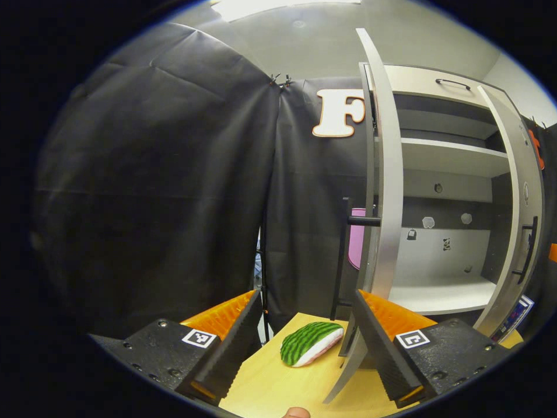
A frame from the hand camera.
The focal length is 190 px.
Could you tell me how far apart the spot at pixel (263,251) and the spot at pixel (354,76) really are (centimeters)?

Roughly 107.8 centimetres

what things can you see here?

there's a cabinet with shelves, black curtains, a letter f sign, a green striped item on a yellowish surface, and the gripper's two jaws.

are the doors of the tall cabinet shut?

no, they're swung open.

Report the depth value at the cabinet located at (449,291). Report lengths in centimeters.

Roughly 34.2 centimetres

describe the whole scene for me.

a gripper with orange and black jaws is pointed toward a yellowish surface holding a green striped item with a pale side. an open cabinet with mostly bare shelves stands on the right, and black sheeting hangs across the left and middle. a white letter with an orange edge is up on the black backdrop.

